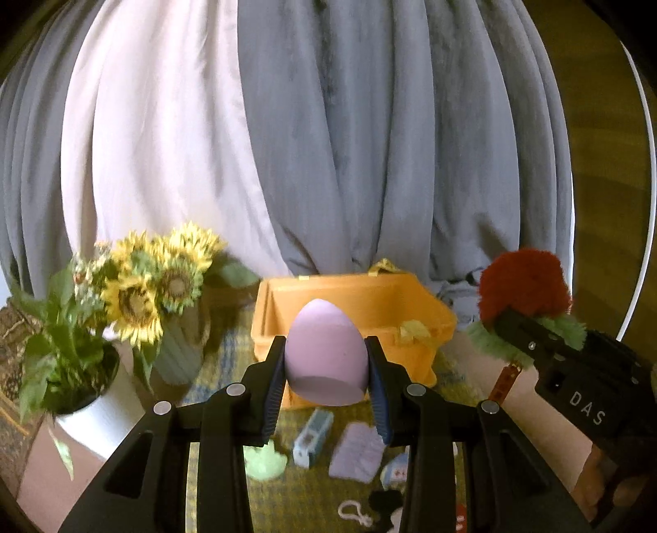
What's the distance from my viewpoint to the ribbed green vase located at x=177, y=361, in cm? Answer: It's about 35.0 centimetres away.
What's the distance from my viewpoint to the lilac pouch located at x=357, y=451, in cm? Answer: It's about 24.4 centimetres away.
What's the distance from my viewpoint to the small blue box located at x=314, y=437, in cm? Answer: It's about 25.7 centimetres away.
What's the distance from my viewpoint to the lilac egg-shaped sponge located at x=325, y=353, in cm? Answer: It's about 10.0 centimetres away.
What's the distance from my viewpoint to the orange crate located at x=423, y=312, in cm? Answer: It's about 40.0 centimetres away.
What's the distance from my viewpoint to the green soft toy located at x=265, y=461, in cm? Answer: It's about 23.7 centimetres away.
